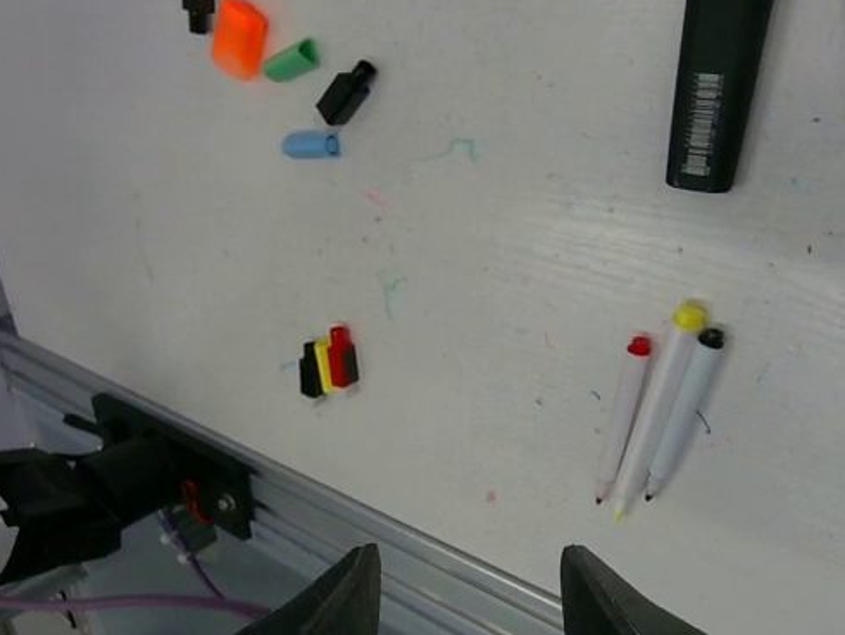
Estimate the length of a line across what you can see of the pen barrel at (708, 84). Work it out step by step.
Real span ≈ 2.5 cm
Edge pixels: (678, 78), (752, 93)
Span in pixels = √((752 - 678)² + (93 - 78)²) = 76 px
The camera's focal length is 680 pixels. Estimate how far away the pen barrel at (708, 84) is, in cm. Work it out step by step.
Distance = focal length · real span / span in pixels = 680 · 2.5 / 76 = 22.4 cm
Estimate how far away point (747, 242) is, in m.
0.25
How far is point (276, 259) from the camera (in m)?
0.40
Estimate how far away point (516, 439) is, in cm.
34.8
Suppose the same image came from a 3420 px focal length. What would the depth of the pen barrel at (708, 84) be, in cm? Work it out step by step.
Distance = focal length · real span / span in pixels = 3420 · 2.5 / 76 = 112.5 cm
